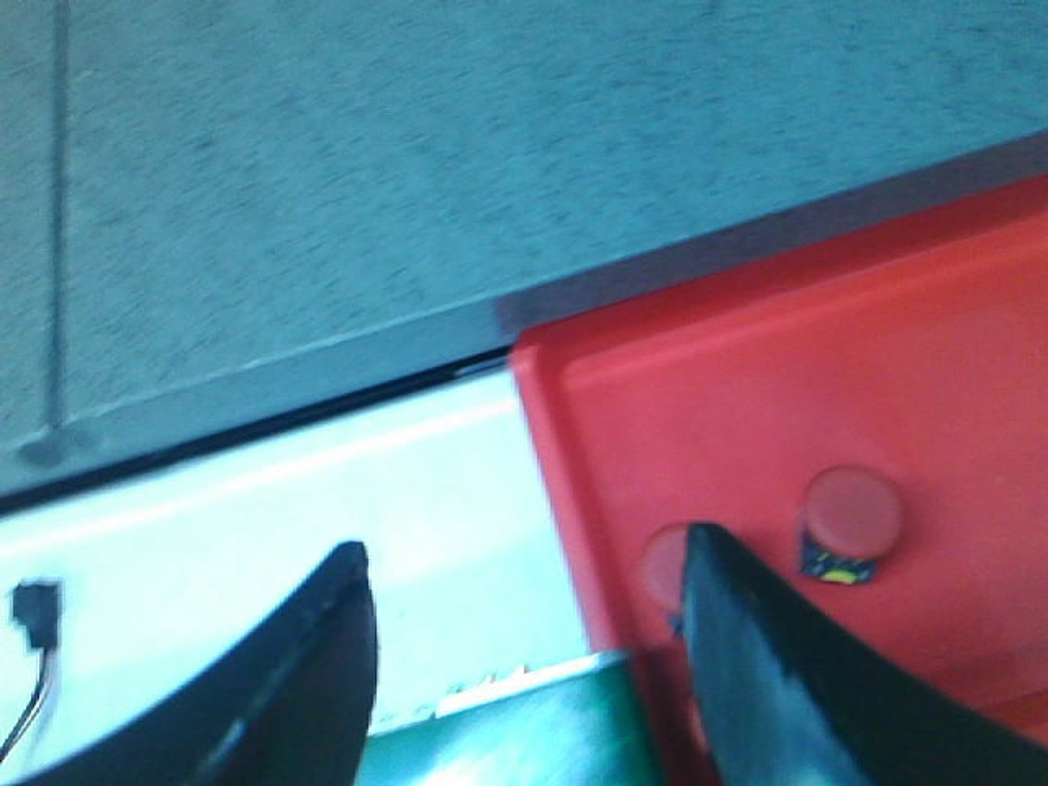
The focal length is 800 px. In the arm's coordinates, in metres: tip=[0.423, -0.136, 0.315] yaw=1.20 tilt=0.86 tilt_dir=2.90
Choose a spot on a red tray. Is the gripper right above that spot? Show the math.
Red tray: pixel (817, 410)
Spot straight below the gripper: (629, 725)
Offset right in the picture ≈ 0.103 m
Offset up in the picture ≈ 0.148 m
Picture right, in the arm's axes = (cos(yaw), sin(yaw)) = (cos(1.20), sin(1.20)) = (0.362, 0.932)
Picture up, in the arm's axes = (-sin(yaw), cos(yaw)) = (-0.932, 0.362)
Move = offset right · picture right + offset up · picture up = 0.103 · (0.362, 0.932) + 0.148 · (-0.932, 0.362) = (-0.101, 0.150) m
New position = tip + move = (0.423, -0.136) + (-0.101, 0.150) = (0.322, 0.014) m
Length of the move = √((-0.101)² + 0.150²) = 0.181 m
Lined up (within 0.02 m)? 0.181 ≥ 0.02, so no
